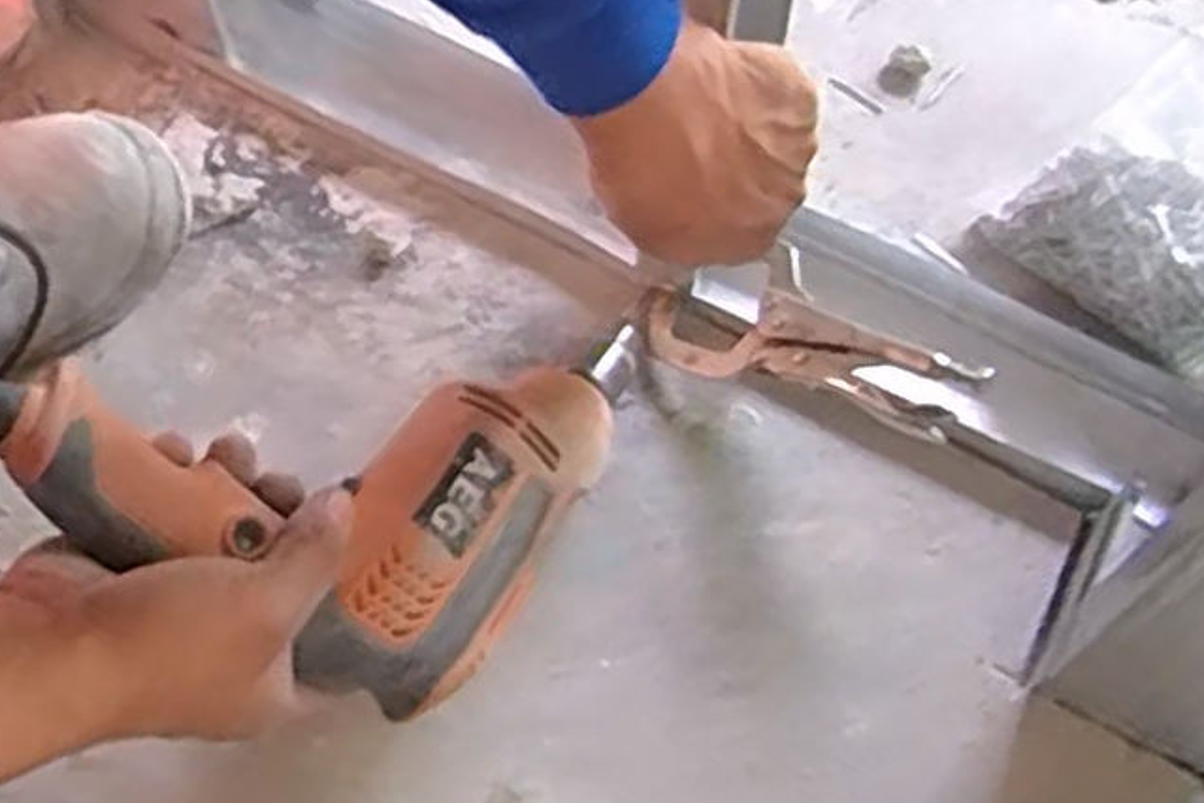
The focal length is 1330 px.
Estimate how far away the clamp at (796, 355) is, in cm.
61.0
